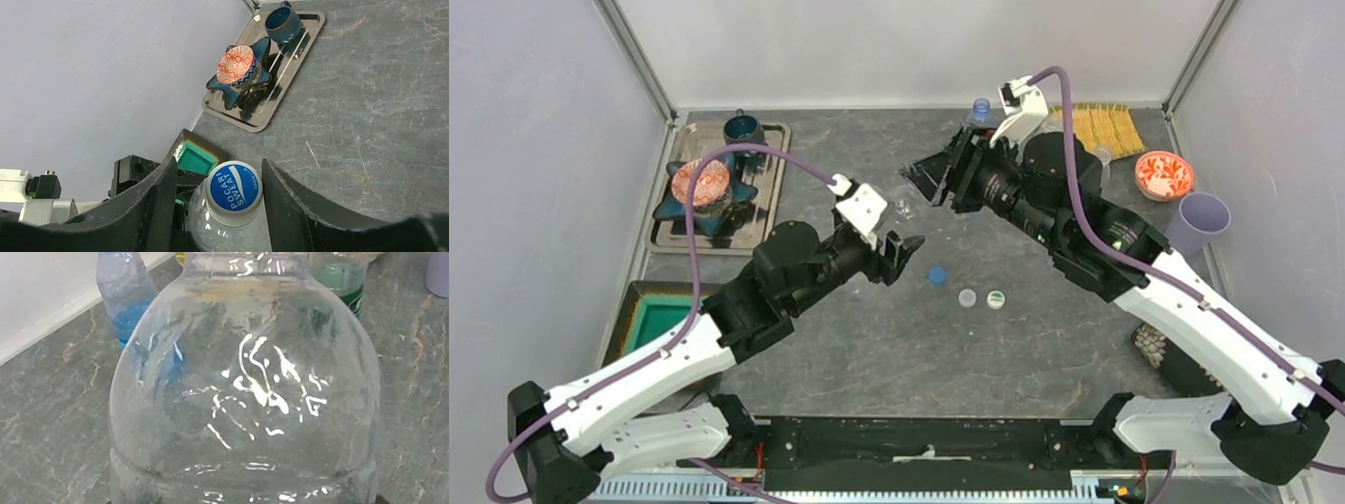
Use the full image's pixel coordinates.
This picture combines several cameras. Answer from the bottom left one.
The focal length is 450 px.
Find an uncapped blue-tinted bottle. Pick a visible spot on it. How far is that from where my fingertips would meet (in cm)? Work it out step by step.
Where the fingertips would meet: at (251, 487), depth ≈ 14.9 cm
Uncapped blue-tinted bottle: at (121, 274), depth ≈ 41.3 cm
Ahead = object depth - fingertip depth = 41.3 - 14.9 = 26.4 cm
Right of the fingertips ≈ -12.3 cm
Down from the fingertips ≈ -16.4 cm
Straight-line distance = √(ahead² + right² + down²) = √(26.4² + (-12.3)² + (-16.4)²) = 33.4 cm
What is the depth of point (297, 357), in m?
0.079
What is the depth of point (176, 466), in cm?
7.7
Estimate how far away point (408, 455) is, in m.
0.488
